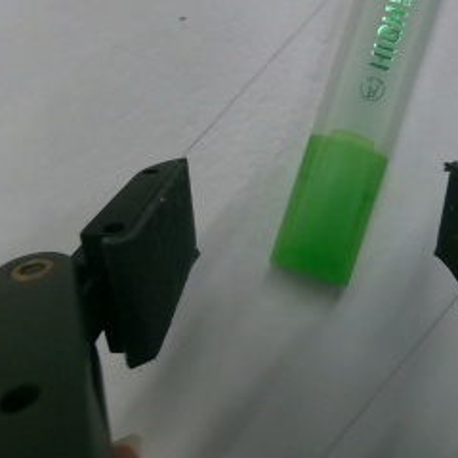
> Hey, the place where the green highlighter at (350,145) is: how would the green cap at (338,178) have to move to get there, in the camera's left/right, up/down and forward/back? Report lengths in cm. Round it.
0 cm right, 1 cm up, 0 cm back.
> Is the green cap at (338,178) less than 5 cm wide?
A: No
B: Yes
B
